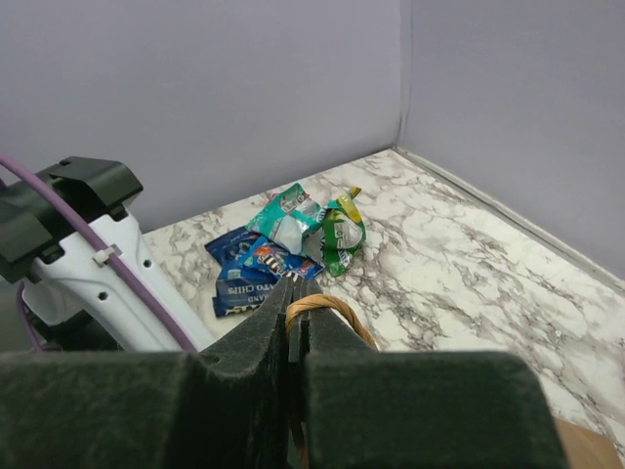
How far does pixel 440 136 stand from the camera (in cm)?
88.2

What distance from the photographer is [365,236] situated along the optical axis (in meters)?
0.738

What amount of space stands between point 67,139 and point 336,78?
1.781 feet

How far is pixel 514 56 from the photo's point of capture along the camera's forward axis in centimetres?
65.4

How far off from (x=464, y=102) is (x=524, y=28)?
7.03 inches

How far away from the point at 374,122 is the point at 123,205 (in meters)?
0.802

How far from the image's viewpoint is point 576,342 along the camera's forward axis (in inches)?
21.13

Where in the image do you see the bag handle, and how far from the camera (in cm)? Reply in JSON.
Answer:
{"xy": [327, 305], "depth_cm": 11.1}

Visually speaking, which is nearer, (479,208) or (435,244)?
(435,244)

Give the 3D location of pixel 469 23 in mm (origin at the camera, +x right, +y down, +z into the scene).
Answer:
(289, -396, 709)

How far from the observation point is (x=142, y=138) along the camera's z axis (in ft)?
2.367

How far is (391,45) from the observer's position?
0.868 m

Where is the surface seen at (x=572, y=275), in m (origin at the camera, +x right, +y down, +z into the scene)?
(0.430, 0.064, 0.633)

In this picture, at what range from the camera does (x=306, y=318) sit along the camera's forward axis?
10.0cm

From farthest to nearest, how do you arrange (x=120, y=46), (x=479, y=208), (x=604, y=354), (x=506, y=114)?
1. (x=479, y=208)
2. (x=506, y=114)
3. (x=120, y=46)
4. (x=604, y=354)

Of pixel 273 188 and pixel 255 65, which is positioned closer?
pixel 255 65

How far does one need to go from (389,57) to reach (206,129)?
0.451 metres

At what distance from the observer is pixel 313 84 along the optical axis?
829 millimetres
